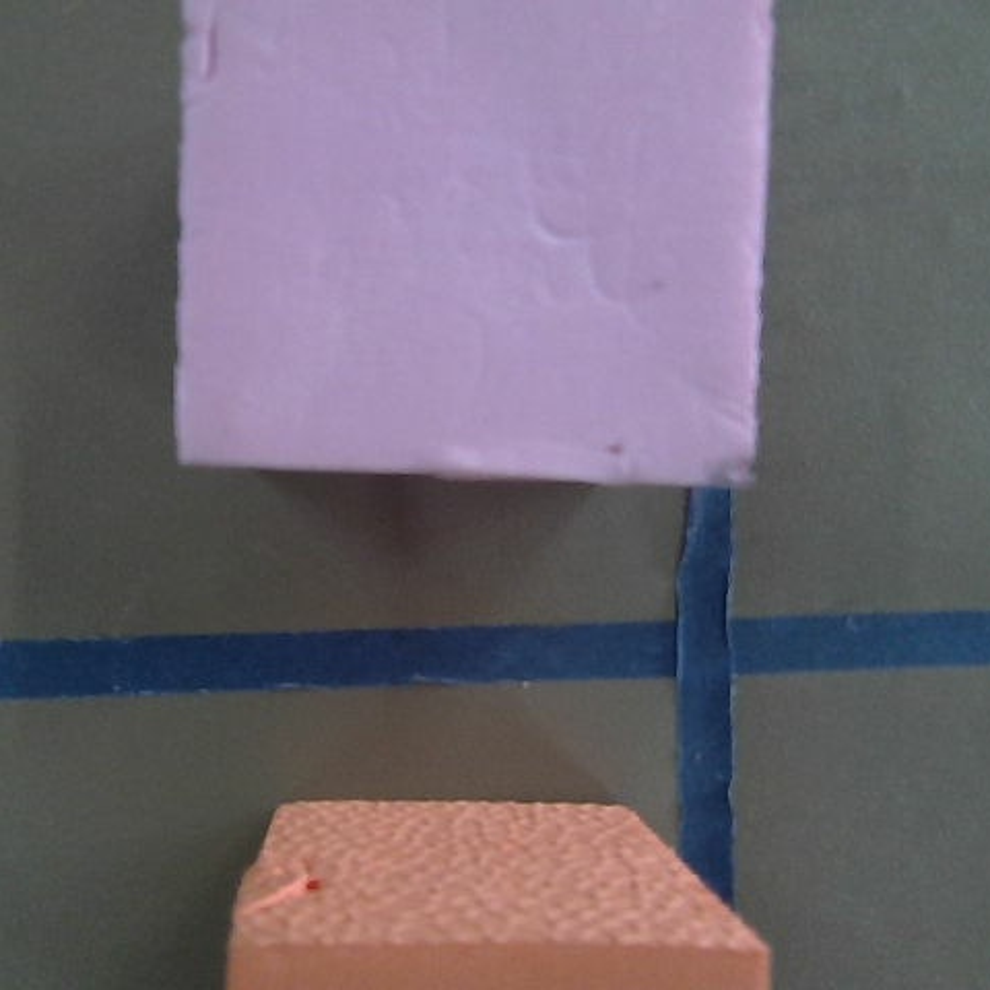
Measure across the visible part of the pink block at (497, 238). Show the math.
Physical span: about 6.2 cm
Edges: (179, 232), (763, 244)
Apparent span = sqrt((763 - 179)^2 + (244 - 232)^2) = 584 px
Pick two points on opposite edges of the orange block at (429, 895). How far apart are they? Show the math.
Physical span: about 6.0 cm
Edges: (238, 895), (716, 895)
Apparent span = 716 - 238 = 478 px
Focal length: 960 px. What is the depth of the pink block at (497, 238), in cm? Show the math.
Distance from the camera = focal length * physical span / apparent span = 960 * 6.2 / 584 = 10.2 cm
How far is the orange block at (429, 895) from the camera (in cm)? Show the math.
Distance from the camera = focal length * physical span / apparent span = 960 * 6.0 / 478 = 12.1 cm
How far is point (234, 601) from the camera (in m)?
0.161
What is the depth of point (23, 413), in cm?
15.8
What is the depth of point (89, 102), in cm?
15.7
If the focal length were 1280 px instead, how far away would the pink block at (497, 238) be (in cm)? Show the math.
Distance from the camera = focal length * physical span / apparent span = 1280 * 6.2 / 584 = 13.6 cm
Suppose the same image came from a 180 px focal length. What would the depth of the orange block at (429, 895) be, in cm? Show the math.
Distance from the camera = focal length * physical span / apparent span = 180 * 6.0 / 478 = 2.3 cm
